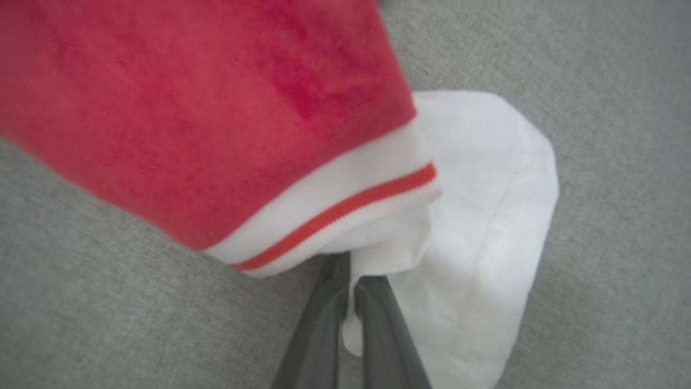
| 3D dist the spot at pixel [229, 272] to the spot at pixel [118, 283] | 3.6 cm. |
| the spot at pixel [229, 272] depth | 8.9 cm. |
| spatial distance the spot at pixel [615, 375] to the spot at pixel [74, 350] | 20.8 cm. |
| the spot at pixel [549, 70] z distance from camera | 11.2 cm. |
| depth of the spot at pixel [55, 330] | 8.4 cm. |
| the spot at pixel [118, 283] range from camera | 8.5 cm. |
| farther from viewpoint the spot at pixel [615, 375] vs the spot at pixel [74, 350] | The spot at pixel [615, 375]. |
